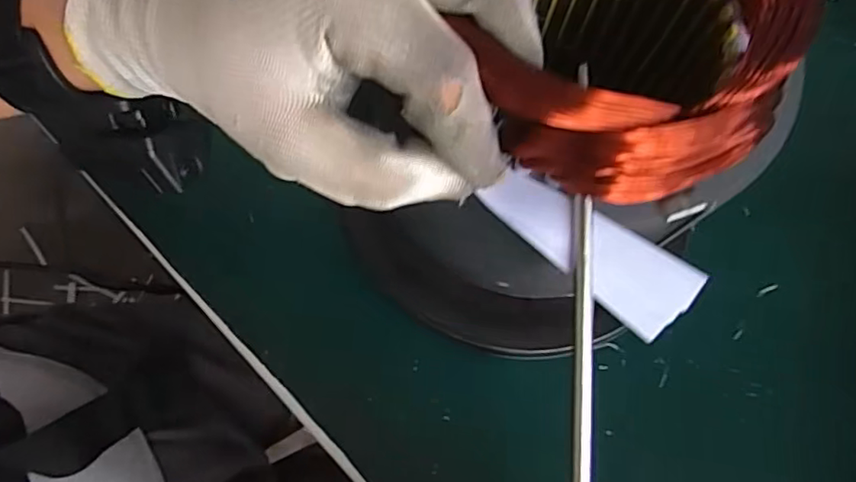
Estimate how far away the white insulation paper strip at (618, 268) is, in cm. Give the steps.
Opposite edges: (509, 172), (680, 315)
Physical size ≈ 7.2 cm
Size in pixels = √((680 − 509)² + (315 − 172)²) = 223 px
Focal length ≈ 590 px
Depth = focal length × physical size / size in pixels = 590 × 7.2 / 223 = 19.0 cm
